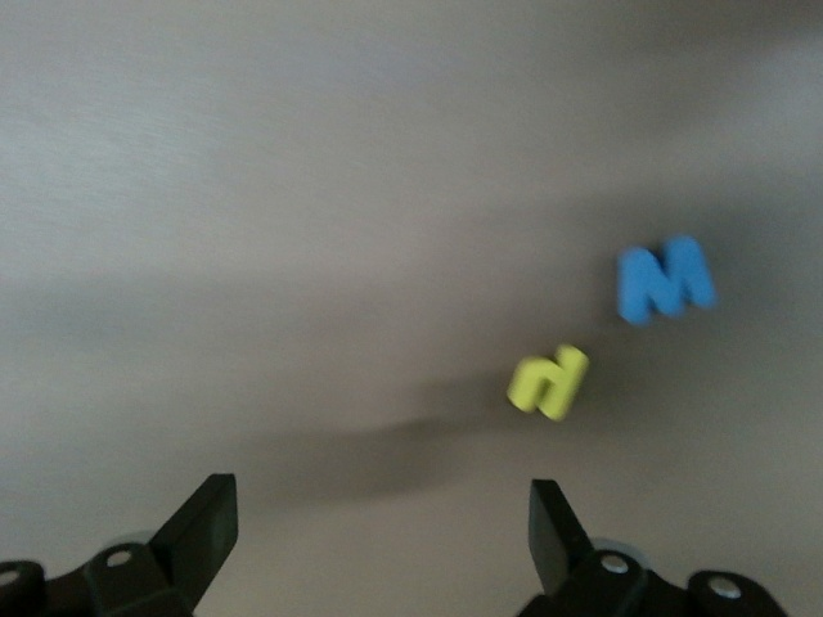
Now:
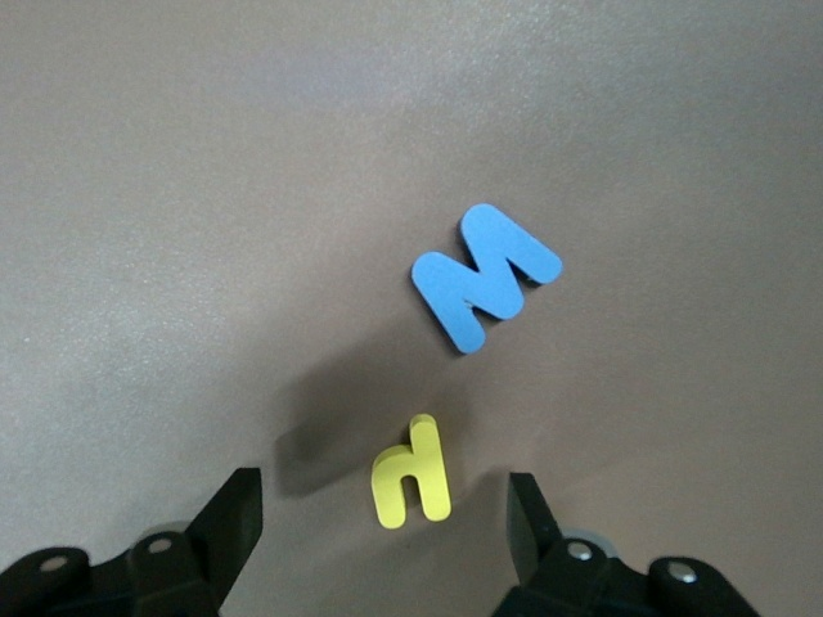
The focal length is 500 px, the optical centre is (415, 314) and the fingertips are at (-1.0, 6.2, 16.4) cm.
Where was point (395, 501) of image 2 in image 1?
[529, 392]
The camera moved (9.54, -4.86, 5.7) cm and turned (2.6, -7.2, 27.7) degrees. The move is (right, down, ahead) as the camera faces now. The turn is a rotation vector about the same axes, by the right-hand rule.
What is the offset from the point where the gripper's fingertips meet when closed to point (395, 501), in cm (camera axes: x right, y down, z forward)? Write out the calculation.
Same point in image 1: (529, 392)
Lens distortion: small
With the camera's turn undone = (529, 392) rotated by (-2.6, 7.2, -27.7) degrees = (626, 338)
Parallax in x = 626 - 395 = 231 px
Pixels from centre = 626 - 415 = 211 px
Depth = (focal length × move right - pixels from centre × move ahead) / parallax = (500 × 9.54 - 211 × 5.7) / 231 = (4770 - 1202.7) / 231 = 3567.3 / 231 = 15.4 cm
Right of the camera = (x - centre x) × depth / focal length = (395 - 415) × 15.4 / 500 = -0.6 cm
Down from the camera = (y - centre y) × depth / focal length = (501 - 314) × 15.4 / 500 = 5.8 cm
Offset = (right, down, depth) - fingertips = (-0.6, 5.8, 15.4) - (-1.0, 6.2, 16.4) = (0.4, -0.4, -1.0) cm
Would the fingertips close on that exact spot? yes
